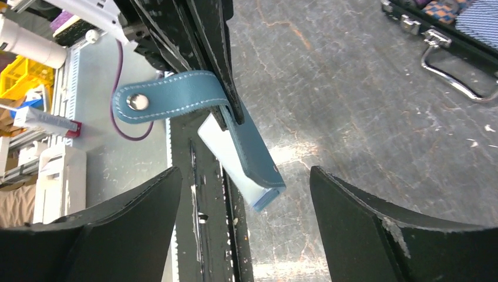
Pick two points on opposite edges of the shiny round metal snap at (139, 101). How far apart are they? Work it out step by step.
Real size ≈ 1.0 cm
Opposite edges: (127, 101), (148, 101)
Size in pixels = 148 − 127 = 21 px
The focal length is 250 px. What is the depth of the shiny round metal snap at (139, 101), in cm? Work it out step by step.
Depth = focal length × real size ÷ size in pixels = 250 × 1.0 ÷ 21 = 11.9 cm
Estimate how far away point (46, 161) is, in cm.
63.0
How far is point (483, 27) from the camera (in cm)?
31.6
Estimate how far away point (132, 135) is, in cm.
59.9
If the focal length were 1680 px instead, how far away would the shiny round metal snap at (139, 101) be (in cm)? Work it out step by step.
Depth = focal length × real size ÷ size in pixels = 1680 × 1.0 ÷ 21 = 80.0 cm
